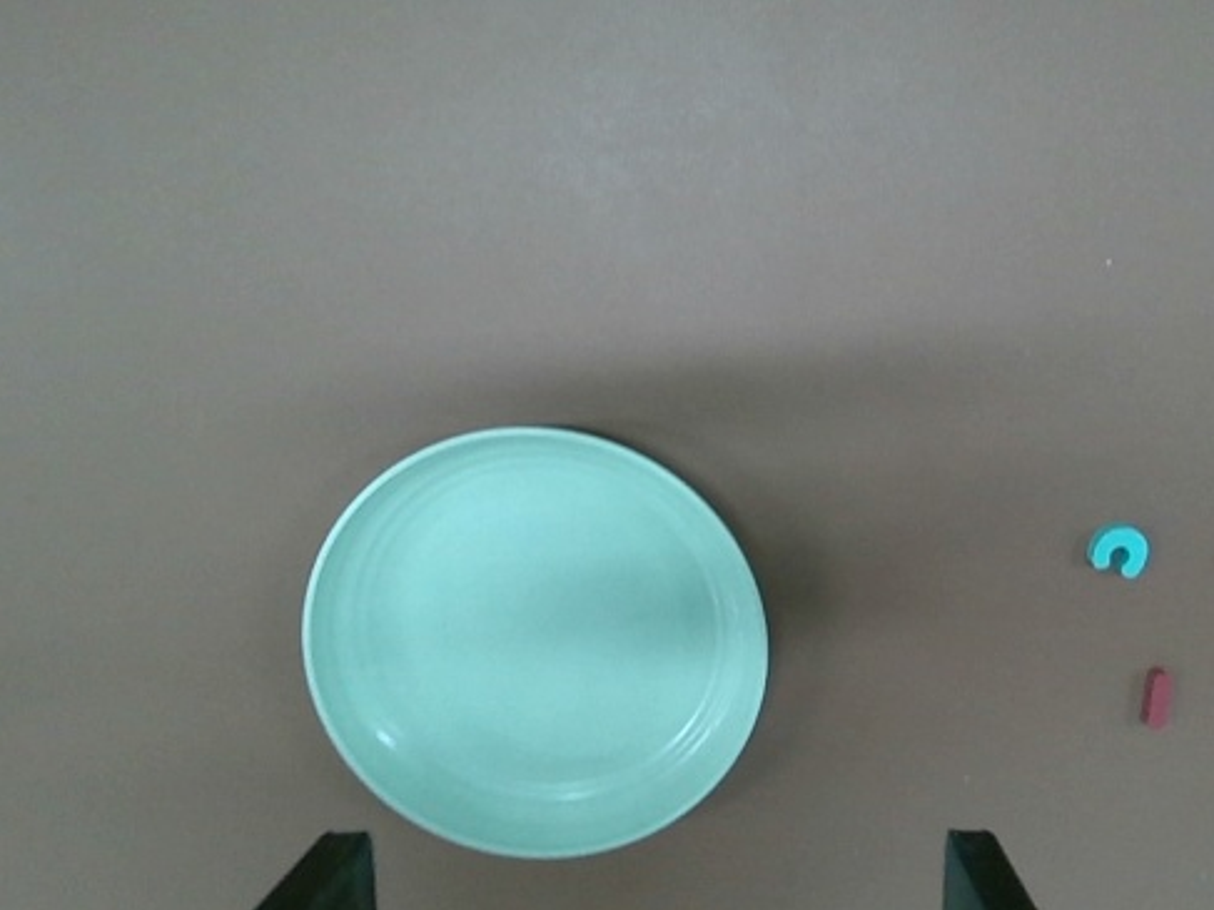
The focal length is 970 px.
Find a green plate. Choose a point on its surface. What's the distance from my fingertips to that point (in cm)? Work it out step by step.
Where the fingertips would meet: at (662, 852), depth ≈ 16.4 cm
Green plate: at (534, 614), depth ≈ 42.9 cm
Ahead = object depth - fingertip depth = 42.9 - 16.4 = 26.5 cm
Right of the fingertips ≈ -7.3 cm
Down from the fingertips ≈ -0.6 cm
Straight-line distance = √(ahead² + right² + down²) = √(26.5² + (-7.3)² + (-0.6)²) = 27.5 cm
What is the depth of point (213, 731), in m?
0.44
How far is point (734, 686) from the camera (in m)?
0.42
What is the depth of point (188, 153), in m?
0.38
